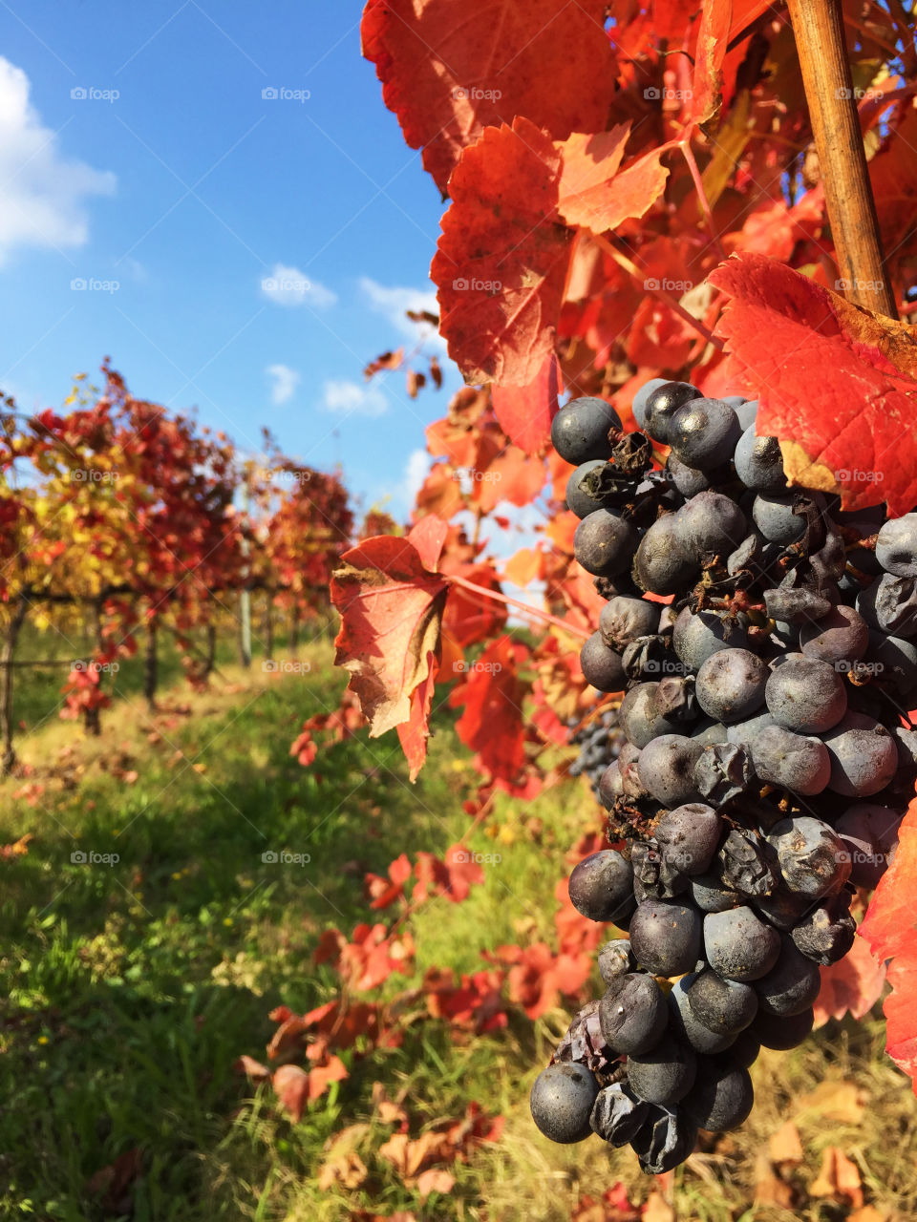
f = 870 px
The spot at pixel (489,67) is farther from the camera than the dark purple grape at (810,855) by 54 millimeters.
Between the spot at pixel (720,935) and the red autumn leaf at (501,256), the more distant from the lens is the red autumn leaf at (501,256).
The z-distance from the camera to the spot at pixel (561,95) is 199 millimeters.
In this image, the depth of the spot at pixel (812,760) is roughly 144 millimeters.
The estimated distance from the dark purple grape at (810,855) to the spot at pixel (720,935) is 21 millimeters.
